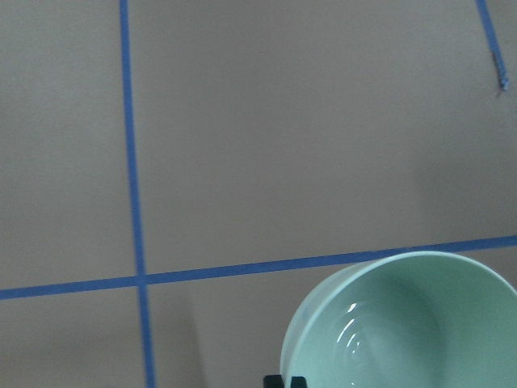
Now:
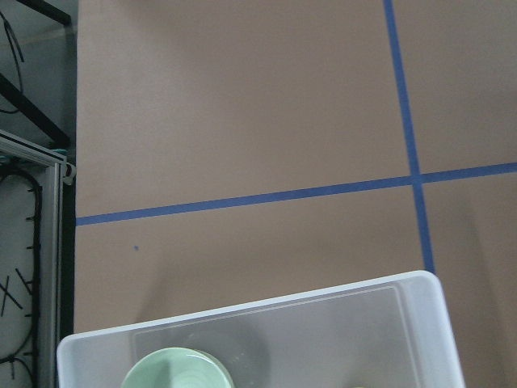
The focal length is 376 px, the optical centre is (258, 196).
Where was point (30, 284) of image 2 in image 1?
out of view
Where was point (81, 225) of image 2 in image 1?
out of view
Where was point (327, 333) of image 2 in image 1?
out of view
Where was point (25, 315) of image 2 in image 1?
out of view
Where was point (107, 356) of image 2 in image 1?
out of view
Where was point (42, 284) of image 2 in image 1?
out of view
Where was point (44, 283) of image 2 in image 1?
out of view
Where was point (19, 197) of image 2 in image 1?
out of view
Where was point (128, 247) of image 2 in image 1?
out of view
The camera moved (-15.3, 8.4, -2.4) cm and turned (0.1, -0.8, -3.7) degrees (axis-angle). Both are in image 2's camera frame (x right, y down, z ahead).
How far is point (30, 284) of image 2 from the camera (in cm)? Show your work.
In image 1: out of view, so can't triangulate
Estimated depth ≈ 106.5 cm
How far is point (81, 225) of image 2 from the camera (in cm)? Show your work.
In image 1: out of view, so can't triangulate
Estimated depth ≈ 44.2 cm
